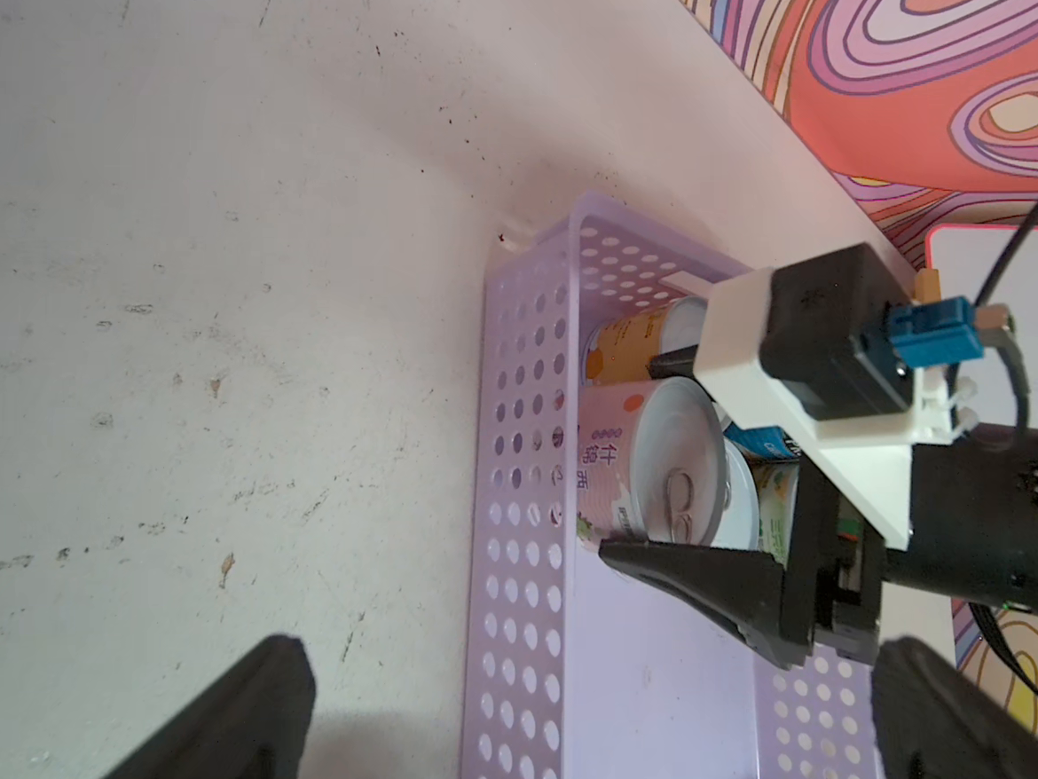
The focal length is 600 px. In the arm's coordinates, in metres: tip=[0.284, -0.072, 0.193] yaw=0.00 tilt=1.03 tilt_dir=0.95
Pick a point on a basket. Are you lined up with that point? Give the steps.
Basket: pixel (648, 755)
Going straight down, the gripper lands at: (249, 595)
Gap right in the picture ≈ 0.219 m
Gap up in the picture ≈ -0.091 m
Picture right, in the arm's axes = (cos(yaw), sin(yaw)) = (cos(0.00), sin(0.00)) = (1.000, 0.000)
Picture up, in the arm's axes = (-sin(yaw), cos(yaw)) = (0.000, 1.000)
Move = gap right · picture right + gap up · picture up = 0.219 · (1.000, 0.000) + (-0.091) · (0.000, 1.000) = (0.219, -0.091) m
New position = tip + move = (0.284, -0.072) + (0.219, -0.091) = (0.503, -0.163) m
Length of the move = √(0.219² + (-0.091)²) = 0.237 m
Lined up (within 0.02 m)? 0.237 ≥ 0.02, so no
